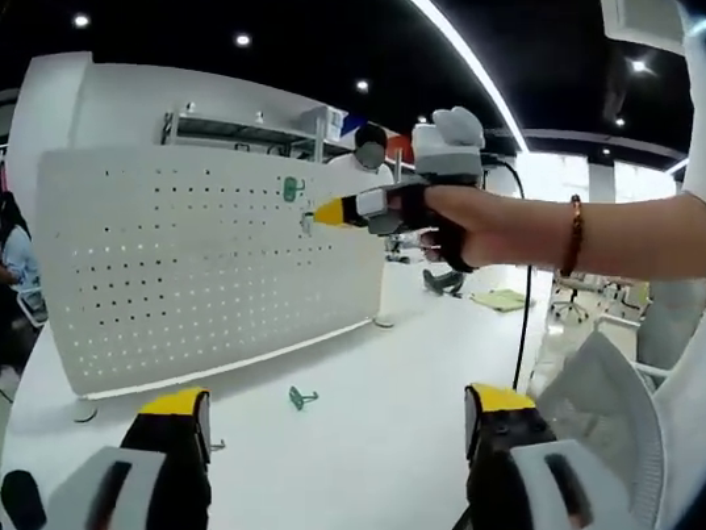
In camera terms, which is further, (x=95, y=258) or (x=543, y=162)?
(x=543, y=162)

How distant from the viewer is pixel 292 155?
316.1 centimetres

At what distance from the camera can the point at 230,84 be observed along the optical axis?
7.847 ft

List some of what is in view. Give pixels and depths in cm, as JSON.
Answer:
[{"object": "white worktop", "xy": [339, 464], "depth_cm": 26.4}]

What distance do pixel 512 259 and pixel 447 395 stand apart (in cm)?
30.2

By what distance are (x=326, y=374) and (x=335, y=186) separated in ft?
1.196

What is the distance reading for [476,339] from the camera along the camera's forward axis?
626mm

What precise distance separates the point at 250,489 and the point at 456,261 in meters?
0.319

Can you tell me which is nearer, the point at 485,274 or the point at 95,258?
the point at 95,258

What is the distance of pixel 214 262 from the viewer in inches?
15.47

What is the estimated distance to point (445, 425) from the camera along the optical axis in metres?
0.337

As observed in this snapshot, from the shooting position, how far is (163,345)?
1.129ft

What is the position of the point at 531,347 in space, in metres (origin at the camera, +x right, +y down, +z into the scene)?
(0.444, 0.203, 0.562)

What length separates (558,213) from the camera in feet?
0.562

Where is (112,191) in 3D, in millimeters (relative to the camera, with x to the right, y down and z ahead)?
(-315, -98, 254)

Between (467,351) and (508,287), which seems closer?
(467,351)

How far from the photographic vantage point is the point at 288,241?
0.492 meters

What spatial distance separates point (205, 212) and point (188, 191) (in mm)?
42
